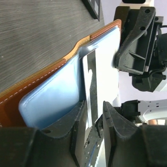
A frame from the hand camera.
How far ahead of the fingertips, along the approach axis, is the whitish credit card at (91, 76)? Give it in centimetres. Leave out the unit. 1.0
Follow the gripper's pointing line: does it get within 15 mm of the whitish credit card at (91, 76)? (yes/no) No
